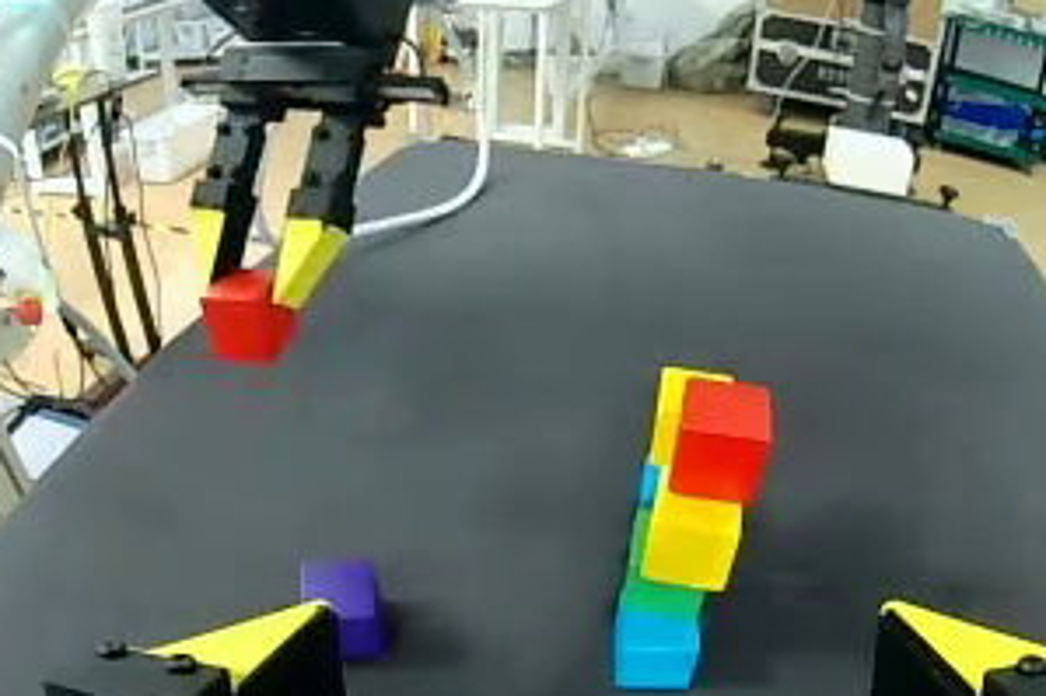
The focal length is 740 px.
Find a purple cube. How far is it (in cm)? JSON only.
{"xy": [327, 582], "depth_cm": 27.1}
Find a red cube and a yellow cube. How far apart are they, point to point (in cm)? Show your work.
Red cube: at (725, 435), depth ≈ 23.5 cm
Yellow cube: at (694, 540), depth ≈ 24.4 cm
Gap in the image plane ≈ 3.8 cm
Depth gap = 24.4 - 23.5 = 0.9 cm
Straight-line distance = sqrt(gap in the image plane^2 + depth gap^2) = sqrt(3.8^2 + 0.9^2) = 3.9 cm
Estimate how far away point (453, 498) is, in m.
0.359
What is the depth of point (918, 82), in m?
3.600
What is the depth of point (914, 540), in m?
0.359
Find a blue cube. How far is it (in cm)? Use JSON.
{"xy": [655, 645], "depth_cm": 26.7}
